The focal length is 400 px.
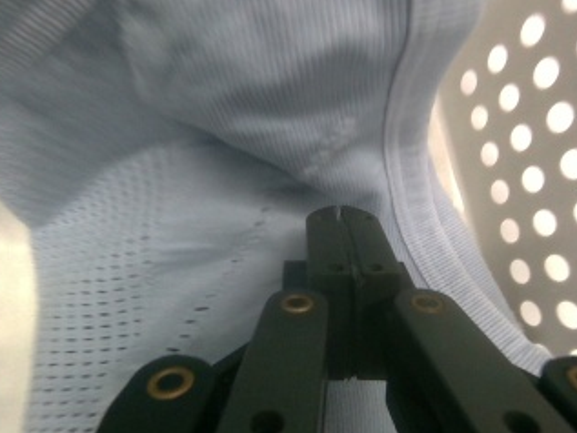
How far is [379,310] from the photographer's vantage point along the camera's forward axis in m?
0.08

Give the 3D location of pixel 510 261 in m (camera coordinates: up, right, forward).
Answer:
(-0.016, 0.081, 0.141)

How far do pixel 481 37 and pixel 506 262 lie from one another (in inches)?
3.26

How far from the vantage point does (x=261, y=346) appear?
0.200 feet

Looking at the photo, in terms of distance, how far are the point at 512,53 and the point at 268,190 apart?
95 millimetres

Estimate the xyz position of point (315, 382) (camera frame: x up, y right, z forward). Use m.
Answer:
(-0.023, 0.004, 0.054)

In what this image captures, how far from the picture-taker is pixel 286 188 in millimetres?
114

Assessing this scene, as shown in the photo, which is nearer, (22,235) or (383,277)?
(383,277)

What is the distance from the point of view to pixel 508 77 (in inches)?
5.22

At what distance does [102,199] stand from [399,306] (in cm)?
8.4

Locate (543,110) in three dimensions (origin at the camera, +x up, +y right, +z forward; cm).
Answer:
(3.4, 8.1, 12.2)

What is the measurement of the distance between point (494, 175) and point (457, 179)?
1.9cm

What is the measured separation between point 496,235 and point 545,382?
0.10 m

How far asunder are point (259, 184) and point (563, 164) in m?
0.09

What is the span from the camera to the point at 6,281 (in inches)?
5.21

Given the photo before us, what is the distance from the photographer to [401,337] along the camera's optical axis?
0.07 metres

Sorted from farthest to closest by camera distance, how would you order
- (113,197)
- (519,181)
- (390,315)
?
1. (519,181)
2. (113,197)
3. (390,315)

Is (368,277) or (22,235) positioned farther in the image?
(22,235)

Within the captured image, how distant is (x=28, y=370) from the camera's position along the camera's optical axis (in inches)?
5.07

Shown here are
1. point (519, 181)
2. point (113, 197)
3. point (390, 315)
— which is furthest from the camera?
point (519, 181)

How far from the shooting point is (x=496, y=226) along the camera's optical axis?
0.15m

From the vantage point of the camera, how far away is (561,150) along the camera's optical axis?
0.386ft

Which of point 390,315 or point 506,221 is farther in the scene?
point 506,221
